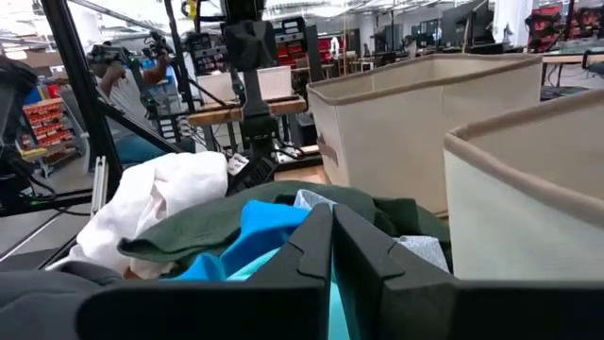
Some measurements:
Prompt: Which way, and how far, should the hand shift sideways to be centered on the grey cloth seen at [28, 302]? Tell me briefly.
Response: 5.1 inches to the left, roughly.

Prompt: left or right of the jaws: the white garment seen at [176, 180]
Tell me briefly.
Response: That's left.

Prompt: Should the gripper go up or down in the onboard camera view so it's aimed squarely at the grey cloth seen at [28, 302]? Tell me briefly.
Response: I'd say down.

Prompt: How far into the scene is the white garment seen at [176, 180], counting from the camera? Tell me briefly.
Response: Roughly 17.9 inches.

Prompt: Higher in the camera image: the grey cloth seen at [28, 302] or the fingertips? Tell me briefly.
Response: The fingertips are higher in the camera image.

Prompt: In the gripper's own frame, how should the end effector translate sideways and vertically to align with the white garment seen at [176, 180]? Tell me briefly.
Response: It's 7.8 inches to the left and 4.7 inches down.

